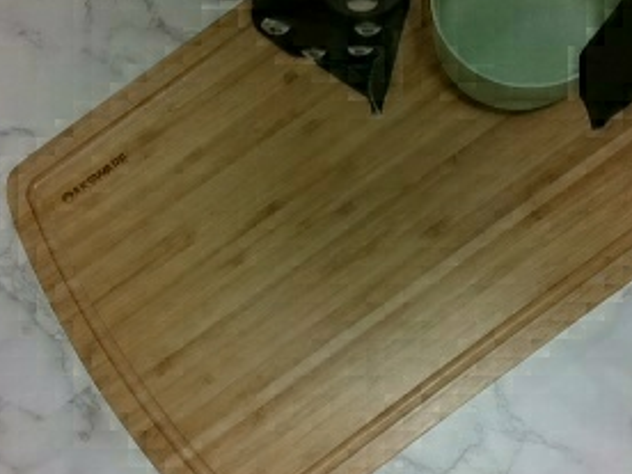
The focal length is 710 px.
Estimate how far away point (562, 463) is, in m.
0.43
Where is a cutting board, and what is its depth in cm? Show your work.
Position in the image: (369, 282)
Endpoints: (238, 7), (506, 370)
Size in the image = √((506 - 238)² + (370 - 7)²) = 451 px
Physical size ≈ 30.2 cm
Depth = focal length × physical size / size in the image = 710 × 30.2 / 451 = 47.5 cm
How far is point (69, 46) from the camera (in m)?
0.50
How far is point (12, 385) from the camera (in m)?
0.46
